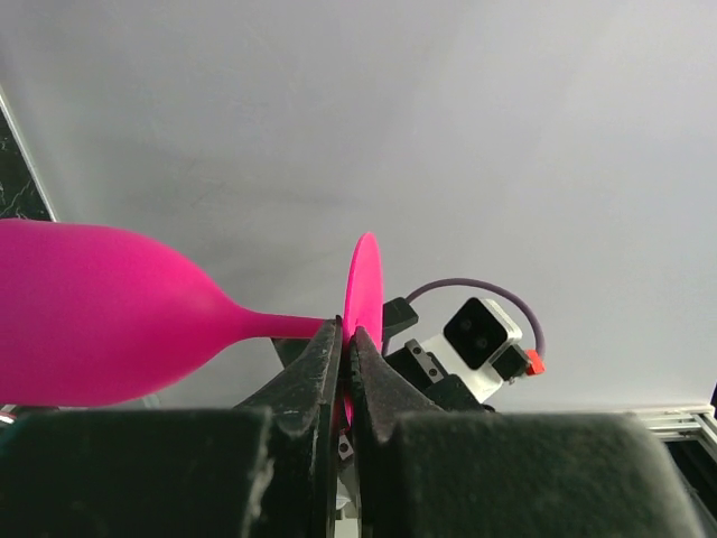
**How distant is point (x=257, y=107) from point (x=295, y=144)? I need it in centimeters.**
Around 6.3 centimeters, point to point.

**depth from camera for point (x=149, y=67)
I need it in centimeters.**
I'd say 52.3 centimeters.

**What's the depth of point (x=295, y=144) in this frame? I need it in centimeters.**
I'd estimate 55.0 centimeters.

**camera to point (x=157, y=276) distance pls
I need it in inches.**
About 5.6 inches from the camera.

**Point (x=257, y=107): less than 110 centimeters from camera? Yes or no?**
yes

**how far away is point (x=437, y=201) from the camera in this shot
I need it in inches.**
That's 22.4 inches.

